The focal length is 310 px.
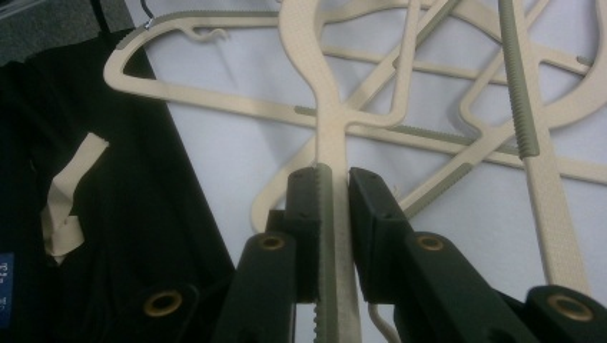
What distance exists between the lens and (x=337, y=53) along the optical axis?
21.6cm

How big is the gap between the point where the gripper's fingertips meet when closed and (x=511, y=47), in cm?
8.8

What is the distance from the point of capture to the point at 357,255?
8.5 centimetres

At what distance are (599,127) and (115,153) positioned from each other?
1.158ft

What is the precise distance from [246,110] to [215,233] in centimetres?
8.1

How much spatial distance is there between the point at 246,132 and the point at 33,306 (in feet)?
0.646

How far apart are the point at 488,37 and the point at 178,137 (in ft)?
0.740

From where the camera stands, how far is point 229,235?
186 millimetres

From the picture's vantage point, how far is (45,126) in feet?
0.906

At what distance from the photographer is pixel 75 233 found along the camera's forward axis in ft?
0.825

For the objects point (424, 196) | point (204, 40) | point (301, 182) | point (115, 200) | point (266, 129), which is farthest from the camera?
point (115, 200)

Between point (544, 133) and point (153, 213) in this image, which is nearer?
point (544, 133)

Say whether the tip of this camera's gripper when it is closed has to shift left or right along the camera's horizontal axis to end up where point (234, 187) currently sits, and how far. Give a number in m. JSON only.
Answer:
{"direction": "left", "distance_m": 0.052}

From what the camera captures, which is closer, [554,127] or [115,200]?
[554,127]

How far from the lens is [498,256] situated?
17.6 cm

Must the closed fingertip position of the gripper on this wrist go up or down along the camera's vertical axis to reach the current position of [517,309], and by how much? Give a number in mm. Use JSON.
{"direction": "down", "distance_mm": 20}

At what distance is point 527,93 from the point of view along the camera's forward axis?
0.103 metres

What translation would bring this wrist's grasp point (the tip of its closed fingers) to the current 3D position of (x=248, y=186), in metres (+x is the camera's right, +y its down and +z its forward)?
(-0.043, 0.003, 0.081)

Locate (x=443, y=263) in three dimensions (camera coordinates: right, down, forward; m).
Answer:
(0.028, 0.018, 0.061)

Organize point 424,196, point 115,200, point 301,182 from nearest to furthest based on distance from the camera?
point 301,182
point 424,196
point 115,200

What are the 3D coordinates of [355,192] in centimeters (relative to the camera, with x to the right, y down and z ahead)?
(1.5, 0.6, 8.9)

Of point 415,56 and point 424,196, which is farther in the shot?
point 415,56

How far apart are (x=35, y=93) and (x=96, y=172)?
0.114 m

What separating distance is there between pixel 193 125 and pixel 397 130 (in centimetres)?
13.3

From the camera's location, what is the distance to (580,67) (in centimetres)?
20.6

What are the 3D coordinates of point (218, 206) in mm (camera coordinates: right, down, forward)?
(-52, 21, 191)

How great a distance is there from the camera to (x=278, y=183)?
0.192 metres
